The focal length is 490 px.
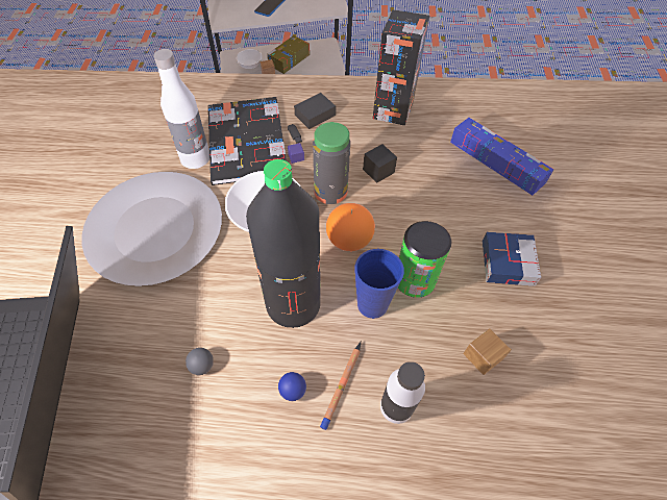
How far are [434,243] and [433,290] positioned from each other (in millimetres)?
116

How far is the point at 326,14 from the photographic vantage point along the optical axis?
1869 mm

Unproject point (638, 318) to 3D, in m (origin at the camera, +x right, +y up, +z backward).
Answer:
(0.457, -0.103, -0.774)

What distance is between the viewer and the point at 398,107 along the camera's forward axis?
964 millimetres

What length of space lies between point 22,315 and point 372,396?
0.56m

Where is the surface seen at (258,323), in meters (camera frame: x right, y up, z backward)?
(-0.117, -0.115, -0.754)

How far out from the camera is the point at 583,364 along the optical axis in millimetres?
733

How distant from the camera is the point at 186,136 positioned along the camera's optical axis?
85.9cm

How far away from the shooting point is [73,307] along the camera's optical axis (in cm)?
71.3

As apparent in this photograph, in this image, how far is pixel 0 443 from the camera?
2.081 feet

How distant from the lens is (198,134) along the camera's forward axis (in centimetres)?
87.3

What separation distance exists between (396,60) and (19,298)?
760mm

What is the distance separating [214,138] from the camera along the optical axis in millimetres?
957

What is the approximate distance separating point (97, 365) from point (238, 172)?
0.42 m

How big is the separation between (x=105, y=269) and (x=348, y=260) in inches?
15.99

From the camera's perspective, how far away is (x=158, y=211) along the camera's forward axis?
865 millimetres

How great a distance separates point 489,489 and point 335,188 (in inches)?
19.60

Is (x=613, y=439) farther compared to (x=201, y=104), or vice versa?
(x=201, y=104)

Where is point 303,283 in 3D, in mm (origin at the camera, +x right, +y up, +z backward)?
(-40, -45, -647)
